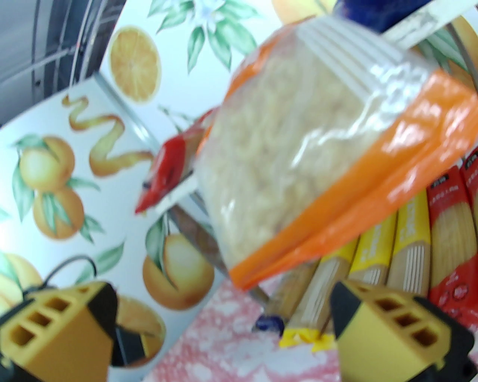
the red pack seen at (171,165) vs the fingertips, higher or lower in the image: higher
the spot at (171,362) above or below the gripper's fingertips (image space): below
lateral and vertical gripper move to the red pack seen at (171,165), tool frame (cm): 6.1 left, then 2.8 down
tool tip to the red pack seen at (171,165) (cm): 20.9
